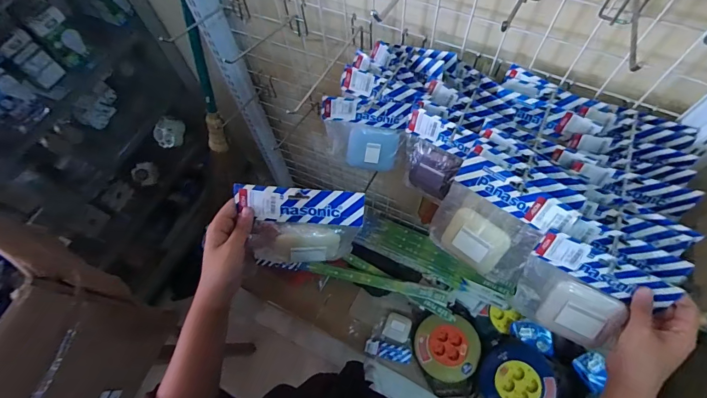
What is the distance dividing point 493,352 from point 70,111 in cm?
139.5

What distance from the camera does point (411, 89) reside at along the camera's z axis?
1.849 feet

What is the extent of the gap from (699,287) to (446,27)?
1.724 ft

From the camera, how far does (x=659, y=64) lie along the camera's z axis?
49.6 cm

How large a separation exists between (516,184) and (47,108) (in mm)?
1071

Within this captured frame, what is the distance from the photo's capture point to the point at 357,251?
1.284 meters

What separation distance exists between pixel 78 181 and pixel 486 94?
134.4 cm

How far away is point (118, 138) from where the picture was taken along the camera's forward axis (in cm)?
121.9

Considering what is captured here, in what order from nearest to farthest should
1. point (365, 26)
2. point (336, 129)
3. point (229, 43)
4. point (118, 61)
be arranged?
1. point (336, 129)
2. point (365, 26)
3. point (229, 43)
4. point (118, 61)

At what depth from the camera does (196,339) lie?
1.315 ft

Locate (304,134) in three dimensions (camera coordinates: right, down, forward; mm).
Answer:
(-155, -203, 1145)

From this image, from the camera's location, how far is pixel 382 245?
4.123ft

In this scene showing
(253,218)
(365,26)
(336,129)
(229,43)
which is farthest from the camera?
(229,43)

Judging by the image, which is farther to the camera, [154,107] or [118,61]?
[154,107]

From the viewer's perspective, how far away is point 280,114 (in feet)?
3.483

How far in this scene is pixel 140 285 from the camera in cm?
138.8

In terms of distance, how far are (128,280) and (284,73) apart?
95.2 cm

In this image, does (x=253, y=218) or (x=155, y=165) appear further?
(x=155, y=165)

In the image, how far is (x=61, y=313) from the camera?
1.542 ft

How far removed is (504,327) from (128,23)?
1405mm

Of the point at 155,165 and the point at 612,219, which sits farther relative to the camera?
the point at 155,165

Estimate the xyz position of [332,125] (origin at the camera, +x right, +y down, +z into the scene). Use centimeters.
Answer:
(-3.4, -11.8, 58.0)

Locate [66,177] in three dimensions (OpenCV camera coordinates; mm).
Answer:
(-944, -72, 1191)
